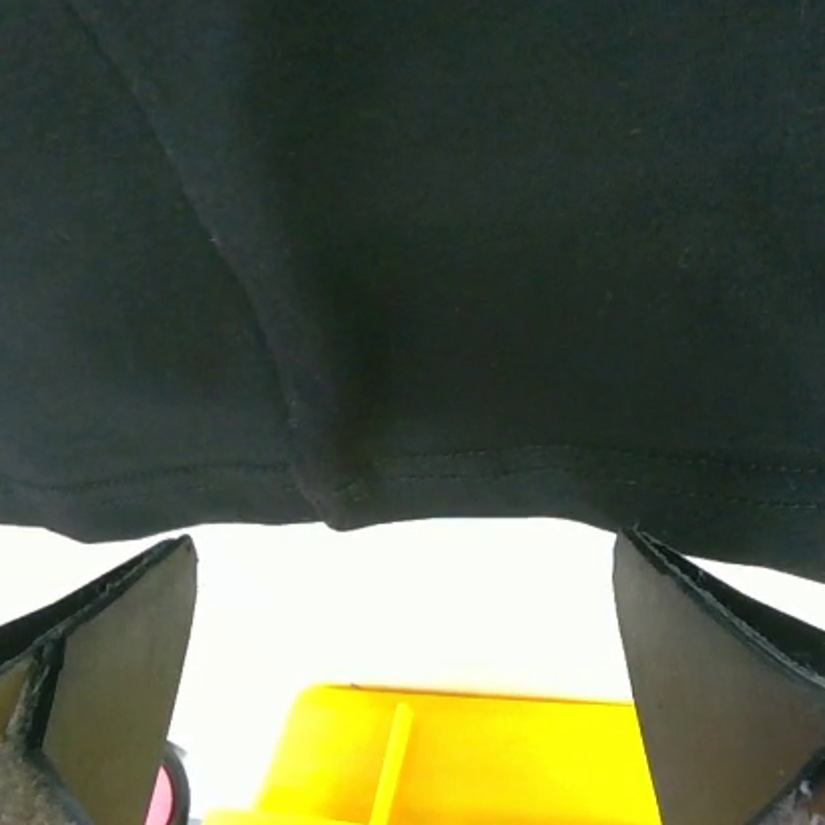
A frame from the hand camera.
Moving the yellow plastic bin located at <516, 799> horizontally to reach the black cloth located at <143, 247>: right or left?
Left.
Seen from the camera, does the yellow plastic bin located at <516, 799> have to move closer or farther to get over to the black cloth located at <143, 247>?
Closer.
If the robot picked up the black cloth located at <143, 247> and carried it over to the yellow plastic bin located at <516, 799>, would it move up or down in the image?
Down.
